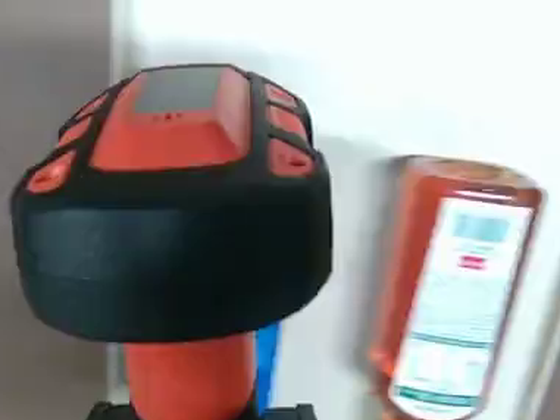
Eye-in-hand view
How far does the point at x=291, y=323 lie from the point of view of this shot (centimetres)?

Around 34.9 centimetres.

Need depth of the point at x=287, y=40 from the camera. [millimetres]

The depth is 304 millimetres.

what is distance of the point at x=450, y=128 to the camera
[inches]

About 12.2 inches from the camera.

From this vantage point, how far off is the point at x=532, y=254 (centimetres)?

The point at x=532, y=254 sits about 32.5 centimetres away.

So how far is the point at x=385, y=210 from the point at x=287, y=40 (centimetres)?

It's about 10.7 centimetres.

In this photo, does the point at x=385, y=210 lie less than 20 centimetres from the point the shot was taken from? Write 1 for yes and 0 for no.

0

